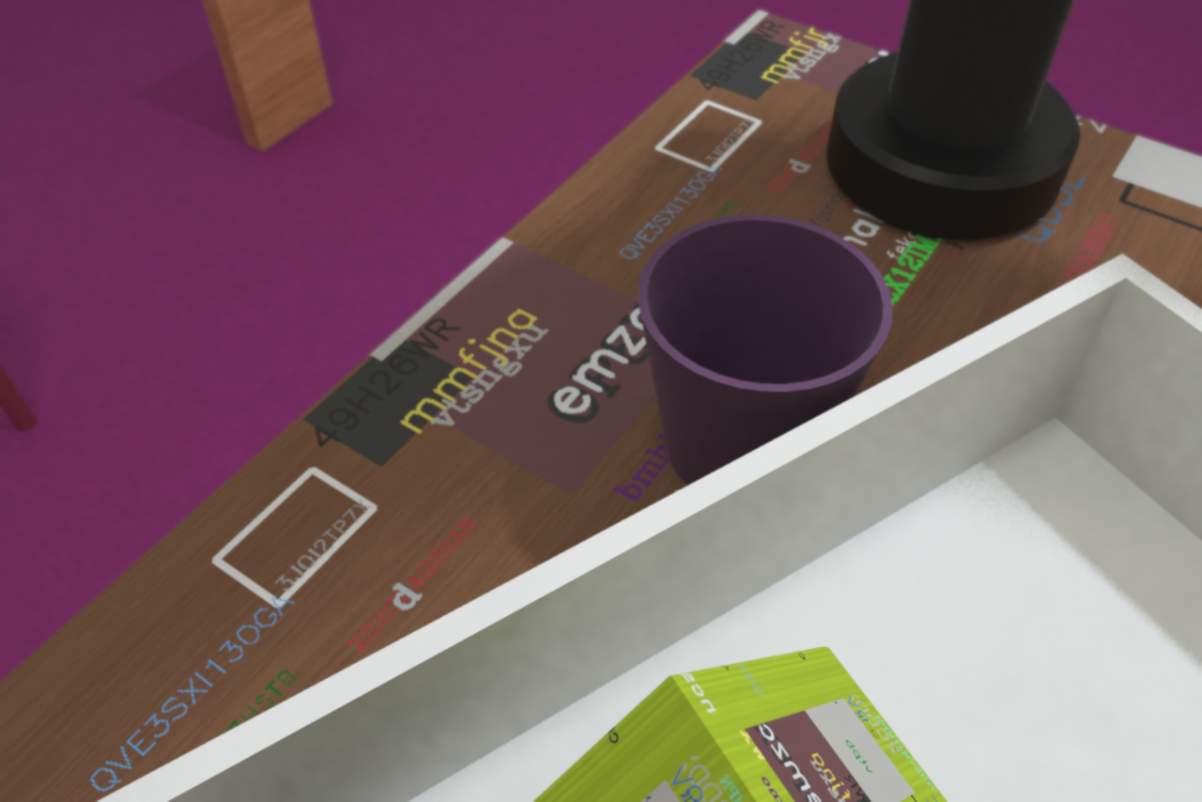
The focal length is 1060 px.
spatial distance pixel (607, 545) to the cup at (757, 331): 14.1 centimeters.
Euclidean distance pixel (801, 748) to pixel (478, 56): 195.8 centimeters.
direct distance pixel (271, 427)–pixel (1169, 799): 126.5 centimeters.
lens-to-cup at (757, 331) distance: 39.4 centimeters.
